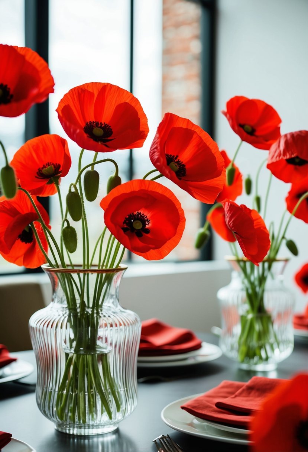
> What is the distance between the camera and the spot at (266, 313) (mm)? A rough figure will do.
Approx. 1285 mm.
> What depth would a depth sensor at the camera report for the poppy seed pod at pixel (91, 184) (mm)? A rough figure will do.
Approx. 892 mm.
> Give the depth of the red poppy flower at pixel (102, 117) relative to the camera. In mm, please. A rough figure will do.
Approx. 907 mm.
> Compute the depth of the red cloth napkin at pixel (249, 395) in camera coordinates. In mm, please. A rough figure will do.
Approx. 1013 mm.
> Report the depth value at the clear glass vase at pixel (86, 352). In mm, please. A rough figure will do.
Approx. 925 mm.
